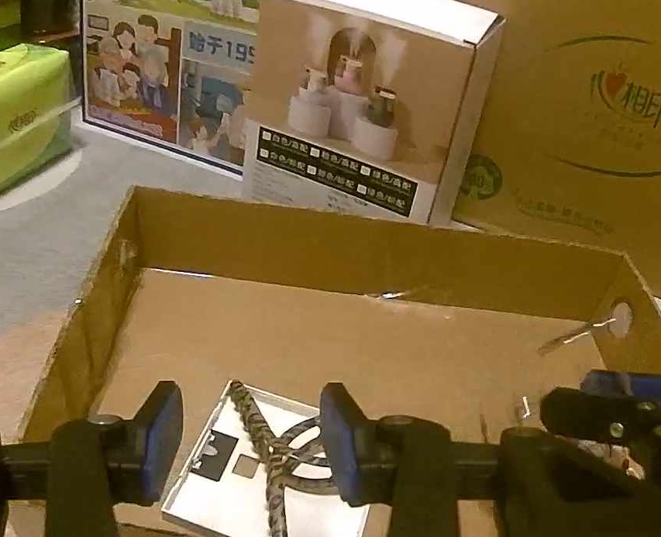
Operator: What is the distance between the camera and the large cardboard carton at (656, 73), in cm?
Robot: 36.7 cm
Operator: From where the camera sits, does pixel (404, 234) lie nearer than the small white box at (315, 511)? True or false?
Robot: false
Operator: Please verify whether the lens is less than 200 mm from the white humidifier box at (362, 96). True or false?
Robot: false
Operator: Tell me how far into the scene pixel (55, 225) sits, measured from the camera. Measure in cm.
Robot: 39.3 cm
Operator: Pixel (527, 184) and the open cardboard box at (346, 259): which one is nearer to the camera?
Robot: the open cardboard box at (346, 259)
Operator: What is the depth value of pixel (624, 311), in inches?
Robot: 14.4 in
